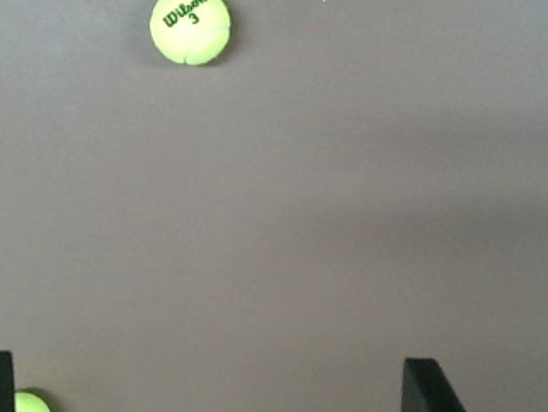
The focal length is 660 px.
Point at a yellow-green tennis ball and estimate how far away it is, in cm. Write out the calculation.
Location: (189, 19)
Edge pixels: (150, 24), (228, 24)
Apparent size = 228 - 150 = 78 px
True size ≈ 6.6 cm
Distance = focal length * true size / apparent size = 660 * 6.6 / 78 = 55.8 cm
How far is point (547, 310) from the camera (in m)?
0.641
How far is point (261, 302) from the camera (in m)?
0.644
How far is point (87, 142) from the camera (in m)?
0.626
